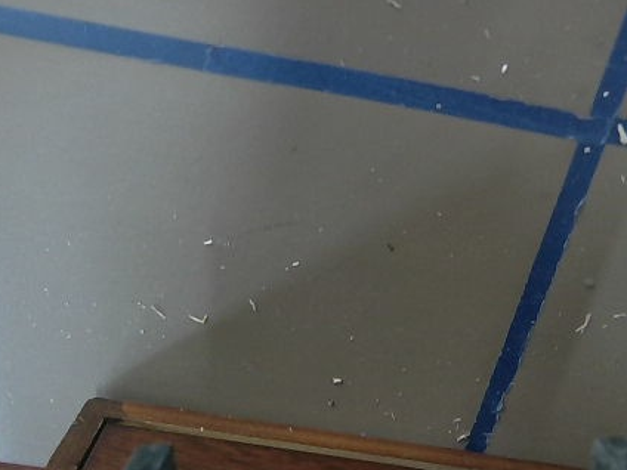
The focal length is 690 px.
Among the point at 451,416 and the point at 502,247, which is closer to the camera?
the point at 502,247

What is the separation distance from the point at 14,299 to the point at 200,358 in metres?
0.085

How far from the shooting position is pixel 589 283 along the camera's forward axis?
0.900ft

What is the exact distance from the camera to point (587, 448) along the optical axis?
0.311 metres

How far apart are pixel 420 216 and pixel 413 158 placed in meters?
0.024

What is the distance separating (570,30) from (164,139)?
5.88 inches

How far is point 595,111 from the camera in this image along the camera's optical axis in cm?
24.6

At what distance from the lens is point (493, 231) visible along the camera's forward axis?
0.881ft

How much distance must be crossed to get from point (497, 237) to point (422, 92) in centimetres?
6.5

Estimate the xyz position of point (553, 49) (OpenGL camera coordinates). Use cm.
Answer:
(8.2, 6.3, -23.8)

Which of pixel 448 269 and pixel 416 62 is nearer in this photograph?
pixel 416 62

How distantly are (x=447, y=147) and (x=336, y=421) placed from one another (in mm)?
141

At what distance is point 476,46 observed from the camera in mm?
240

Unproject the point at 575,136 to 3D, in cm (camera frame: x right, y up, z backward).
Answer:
(9.5, 3.5, -25.0)

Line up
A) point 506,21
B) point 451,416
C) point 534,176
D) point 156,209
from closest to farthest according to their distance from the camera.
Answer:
point 506,21, point 534,176, point 156,209, point 451,416

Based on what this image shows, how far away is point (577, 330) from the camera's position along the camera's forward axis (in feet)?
0.932

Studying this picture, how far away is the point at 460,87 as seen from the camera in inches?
9.71

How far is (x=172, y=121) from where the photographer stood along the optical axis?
0.263 meters

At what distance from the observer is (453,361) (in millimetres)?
297

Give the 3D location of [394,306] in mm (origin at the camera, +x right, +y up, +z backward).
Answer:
(34, -30, -288)

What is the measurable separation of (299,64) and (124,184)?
84 mm

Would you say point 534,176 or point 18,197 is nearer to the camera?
point 534,176

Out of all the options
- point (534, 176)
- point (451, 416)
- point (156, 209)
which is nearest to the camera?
point (534, 176)
